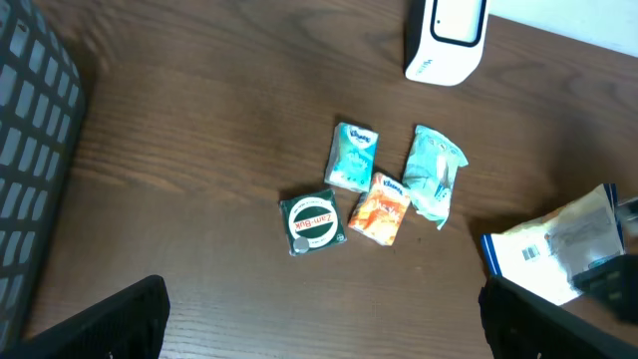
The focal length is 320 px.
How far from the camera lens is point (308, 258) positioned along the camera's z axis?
1.239ft

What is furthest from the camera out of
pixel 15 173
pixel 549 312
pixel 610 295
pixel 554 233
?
pixel 554 233

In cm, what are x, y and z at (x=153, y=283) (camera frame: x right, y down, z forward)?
(-4.8, 2.9, 9.1)

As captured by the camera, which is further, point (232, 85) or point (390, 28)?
point (390, 28)

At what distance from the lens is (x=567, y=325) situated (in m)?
0.06

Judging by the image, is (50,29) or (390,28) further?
(390,28)

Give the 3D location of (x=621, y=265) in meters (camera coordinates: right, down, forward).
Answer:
(0.304, 0.087, 0.325)

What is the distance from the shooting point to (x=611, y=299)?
0.33m

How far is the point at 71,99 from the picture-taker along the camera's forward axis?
313 mm

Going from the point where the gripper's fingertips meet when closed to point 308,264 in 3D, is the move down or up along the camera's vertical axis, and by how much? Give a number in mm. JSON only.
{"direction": "down", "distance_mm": 64}

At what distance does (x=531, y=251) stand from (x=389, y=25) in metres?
0.36

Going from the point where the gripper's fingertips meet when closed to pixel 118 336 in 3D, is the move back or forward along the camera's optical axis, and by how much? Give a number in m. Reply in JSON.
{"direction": "back", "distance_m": 0.017}

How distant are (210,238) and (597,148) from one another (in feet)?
1.95

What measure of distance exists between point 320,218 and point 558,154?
15.49 inches

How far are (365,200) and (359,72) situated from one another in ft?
0.59

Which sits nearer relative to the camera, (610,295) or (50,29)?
(50,29)

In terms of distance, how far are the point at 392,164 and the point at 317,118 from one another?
0.11 metres

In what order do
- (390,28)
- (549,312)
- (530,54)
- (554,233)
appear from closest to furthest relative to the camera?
(549,312)
(554,233)
(390,28)
(530,54)

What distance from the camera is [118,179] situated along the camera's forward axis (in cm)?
34.9

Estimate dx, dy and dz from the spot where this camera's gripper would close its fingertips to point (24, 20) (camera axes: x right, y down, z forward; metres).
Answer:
(-0.210, -0.147, 0.132)

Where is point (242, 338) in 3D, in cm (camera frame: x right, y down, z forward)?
(-8.5, 17.0, 34.6)

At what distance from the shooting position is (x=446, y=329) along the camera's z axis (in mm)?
398

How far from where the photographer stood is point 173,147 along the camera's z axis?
14.49 inches

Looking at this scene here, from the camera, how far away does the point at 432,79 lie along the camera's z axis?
0.45m

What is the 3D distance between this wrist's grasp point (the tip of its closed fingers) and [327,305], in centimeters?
29.8

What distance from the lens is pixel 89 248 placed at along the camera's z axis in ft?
1.08

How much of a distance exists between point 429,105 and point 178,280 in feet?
1.27
